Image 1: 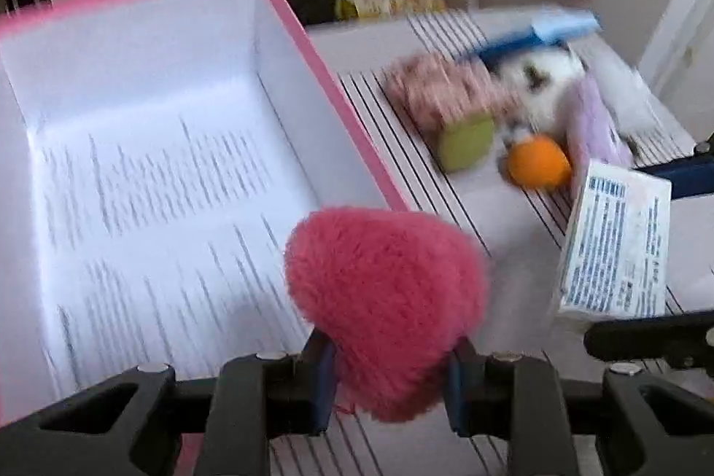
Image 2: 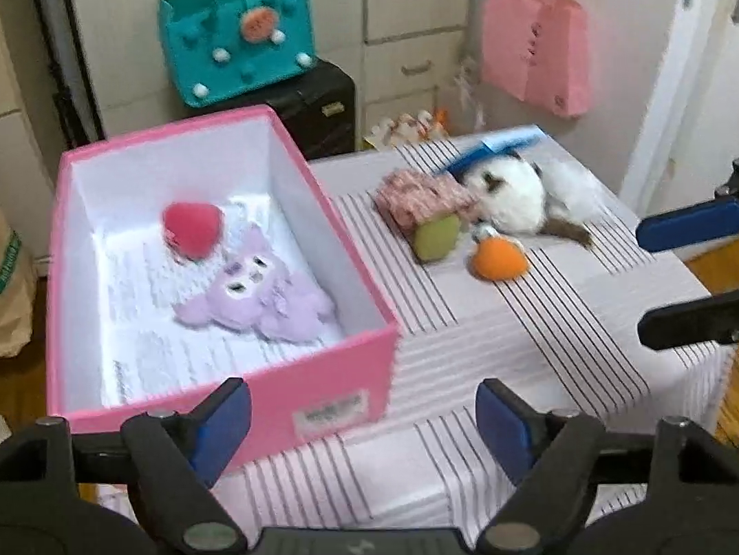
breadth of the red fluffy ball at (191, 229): 5.7cm
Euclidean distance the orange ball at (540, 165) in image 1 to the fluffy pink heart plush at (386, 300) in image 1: 29.4cm
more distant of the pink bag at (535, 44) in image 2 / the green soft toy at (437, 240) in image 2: The pink bag
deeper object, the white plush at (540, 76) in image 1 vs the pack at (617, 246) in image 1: The white plush
